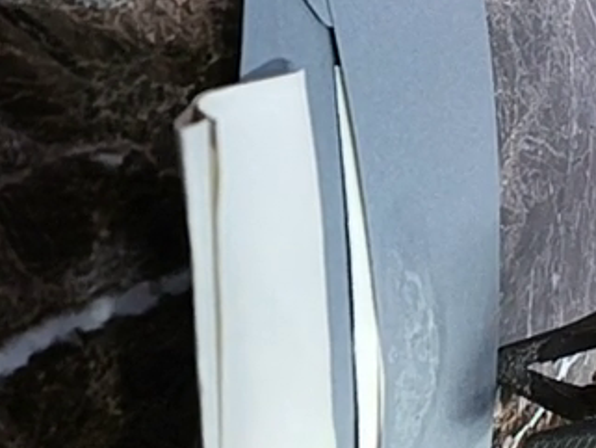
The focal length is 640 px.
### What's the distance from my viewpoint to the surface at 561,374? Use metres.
About 0.337m from the camera.

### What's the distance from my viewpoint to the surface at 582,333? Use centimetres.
Its depth is about 23.3cm.

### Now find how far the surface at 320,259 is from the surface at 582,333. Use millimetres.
Estimated: 142mm.

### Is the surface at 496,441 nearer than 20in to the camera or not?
yes

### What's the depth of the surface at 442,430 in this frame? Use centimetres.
Approximately 21.2cm.

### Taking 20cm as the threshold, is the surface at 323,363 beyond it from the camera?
no

